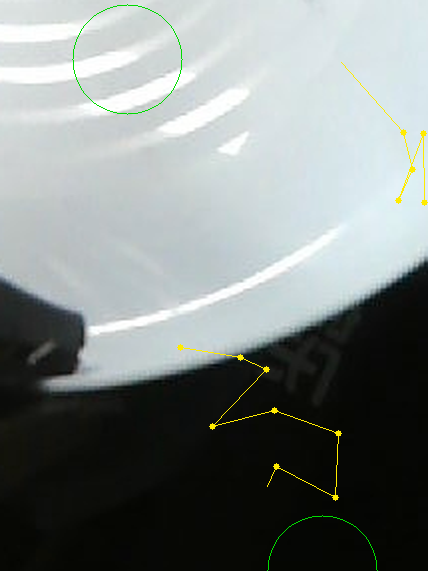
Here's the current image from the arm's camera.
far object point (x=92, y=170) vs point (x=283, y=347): Point (x=283, y=347)
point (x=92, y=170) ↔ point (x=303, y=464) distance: 83 mm
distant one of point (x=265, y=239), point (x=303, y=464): Point (x=303, y=464)
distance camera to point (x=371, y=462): 196 mm
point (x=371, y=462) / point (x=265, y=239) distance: 81 mm
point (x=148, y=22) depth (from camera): 144 mm
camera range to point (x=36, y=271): 131 mm
